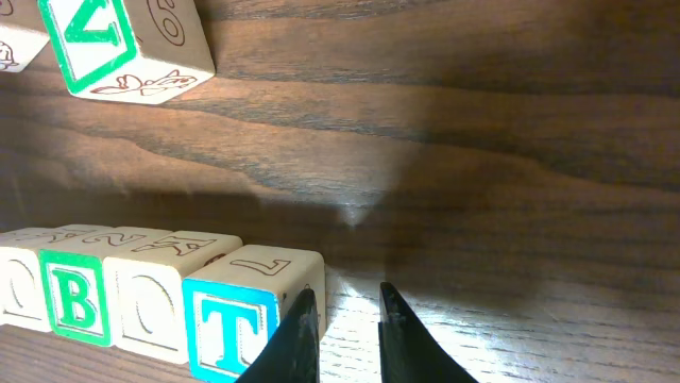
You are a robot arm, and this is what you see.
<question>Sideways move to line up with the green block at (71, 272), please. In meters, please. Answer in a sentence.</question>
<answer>For the fingers to line up with the green block at (71, 272), the hand should shift 0.084 m to the left.</answer>
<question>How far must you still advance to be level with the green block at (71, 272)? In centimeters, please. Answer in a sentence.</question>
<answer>The remaining forward travel before the fingers are even with the green block at (71, 272) is 1.5 cm.</answer>
